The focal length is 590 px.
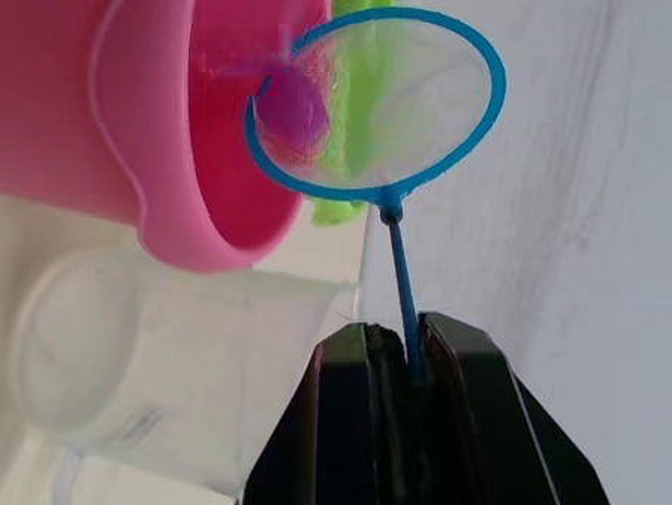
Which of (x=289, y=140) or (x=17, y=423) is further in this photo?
(x=17, y=423)

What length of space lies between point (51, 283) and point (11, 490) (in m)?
0.090

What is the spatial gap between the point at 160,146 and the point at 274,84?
39 millimetres

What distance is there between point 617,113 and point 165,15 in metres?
0.668

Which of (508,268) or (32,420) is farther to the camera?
(508,268)

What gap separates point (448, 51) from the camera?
0.176 m

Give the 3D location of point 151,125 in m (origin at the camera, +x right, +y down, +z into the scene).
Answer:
(-0.039, -0.027, 0.128)

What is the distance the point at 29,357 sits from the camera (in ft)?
0.771

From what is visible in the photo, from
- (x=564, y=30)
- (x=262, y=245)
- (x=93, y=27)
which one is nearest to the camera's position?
(x=93, y=27)

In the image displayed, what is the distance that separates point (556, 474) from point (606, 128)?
2.309 ft

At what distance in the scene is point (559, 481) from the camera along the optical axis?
6.0cm

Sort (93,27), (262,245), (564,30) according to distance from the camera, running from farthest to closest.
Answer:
(564,30), (262,245), (93,27)

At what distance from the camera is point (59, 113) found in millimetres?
133

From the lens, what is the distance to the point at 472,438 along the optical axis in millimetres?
61

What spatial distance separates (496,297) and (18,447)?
638 mm

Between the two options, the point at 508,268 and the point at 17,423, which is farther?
the point at 508,268

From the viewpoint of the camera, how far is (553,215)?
729mm

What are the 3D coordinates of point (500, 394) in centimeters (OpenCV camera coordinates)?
(1.9, 1.6, 6.6)

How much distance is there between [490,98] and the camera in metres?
0.168

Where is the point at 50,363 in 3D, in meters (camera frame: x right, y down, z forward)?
(-0.117, 0.045, 0.239)

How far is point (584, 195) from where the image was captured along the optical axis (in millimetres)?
709

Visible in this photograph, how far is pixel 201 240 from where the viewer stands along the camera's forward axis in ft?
0.500
